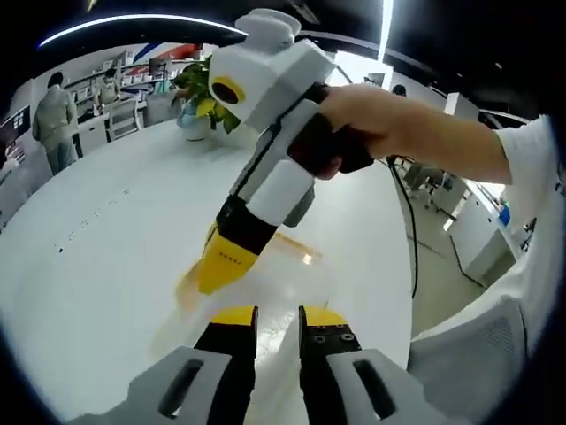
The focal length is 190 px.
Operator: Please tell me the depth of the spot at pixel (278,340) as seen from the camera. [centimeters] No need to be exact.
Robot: About 18 cm
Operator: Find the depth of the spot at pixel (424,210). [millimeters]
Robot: About 2372 mm
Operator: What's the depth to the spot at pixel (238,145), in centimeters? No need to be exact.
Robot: About 55 cm
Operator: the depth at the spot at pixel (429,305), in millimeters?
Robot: About 1105 mm
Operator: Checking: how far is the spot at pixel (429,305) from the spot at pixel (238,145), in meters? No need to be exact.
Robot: About 1.82 m
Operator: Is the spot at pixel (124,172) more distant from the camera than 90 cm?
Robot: No
